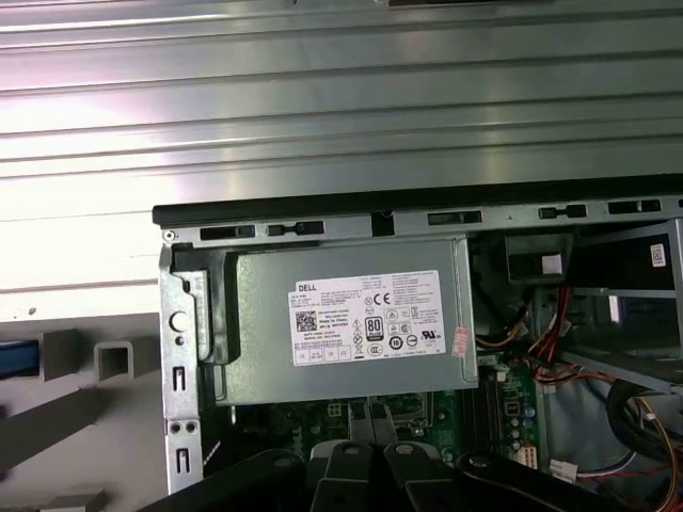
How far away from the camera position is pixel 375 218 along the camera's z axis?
20.8 centimetres

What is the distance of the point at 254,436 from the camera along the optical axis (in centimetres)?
34.8

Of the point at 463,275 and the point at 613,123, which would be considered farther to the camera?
the point at 613,123

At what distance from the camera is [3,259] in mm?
372

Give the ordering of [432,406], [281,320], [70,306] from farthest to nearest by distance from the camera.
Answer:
1. [70,306]
2. [432,406]
3. [281,320]

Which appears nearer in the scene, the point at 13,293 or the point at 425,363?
the point at 425,363

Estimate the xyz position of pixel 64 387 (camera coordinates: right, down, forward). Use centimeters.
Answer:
(-23.9, 10.9, 36.0)

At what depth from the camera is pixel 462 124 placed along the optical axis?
1.262ft

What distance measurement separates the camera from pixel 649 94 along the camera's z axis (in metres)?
0.390

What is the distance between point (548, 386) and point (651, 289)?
0.147 metres

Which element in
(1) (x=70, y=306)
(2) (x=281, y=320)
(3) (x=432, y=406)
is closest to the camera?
(2) (x=281, y=320)

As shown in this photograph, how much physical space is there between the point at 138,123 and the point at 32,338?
202 millimetres

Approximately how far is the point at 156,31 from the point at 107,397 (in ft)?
1.090

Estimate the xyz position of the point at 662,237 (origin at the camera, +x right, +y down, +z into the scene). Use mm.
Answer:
(175, -13, 228)

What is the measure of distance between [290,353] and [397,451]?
4.41 inches

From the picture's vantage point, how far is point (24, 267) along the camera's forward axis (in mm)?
372

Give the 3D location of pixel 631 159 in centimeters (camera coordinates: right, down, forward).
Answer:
(26.8, -9.5, 38.6)

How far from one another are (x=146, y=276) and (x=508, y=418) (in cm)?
33.3

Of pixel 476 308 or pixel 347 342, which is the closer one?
pixel 347 342

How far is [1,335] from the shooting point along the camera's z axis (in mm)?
363

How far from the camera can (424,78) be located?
386 mm

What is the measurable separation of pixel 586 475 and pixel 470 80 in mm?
358

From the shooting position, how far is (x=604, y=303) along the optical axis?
0.364 metres
